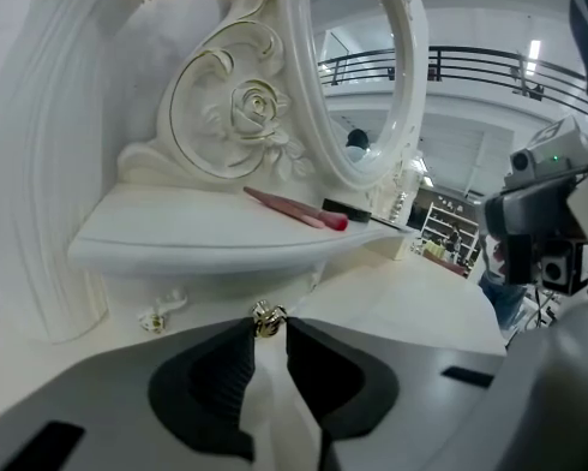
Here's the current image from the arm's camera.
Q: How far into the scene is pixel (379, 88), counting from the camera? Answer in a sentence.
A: In this image, the depth of pixel (379, 88) is roughly 243.4 cm.
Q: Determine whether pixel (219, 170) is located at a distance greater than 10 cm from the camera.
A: Yes.
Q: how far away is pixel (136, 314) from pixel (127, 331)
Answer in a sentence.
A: Pixel (136, 314) lies at a distance from pixel (127, 331) of about 1.7 cm.
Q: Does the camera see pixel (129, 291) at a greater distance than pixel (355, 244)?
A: No.
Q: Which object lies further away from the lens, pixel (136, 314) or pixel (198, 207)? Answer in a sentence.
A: As for pixel (136, 314) and pixel (198, 207), the farther away is pixel (198, 207).
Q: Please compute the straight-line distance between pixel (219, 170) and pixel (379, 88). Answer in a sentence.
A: The straight-line distance between pixel (219, 170) and pixel (379, 88) is 361.6 cm.
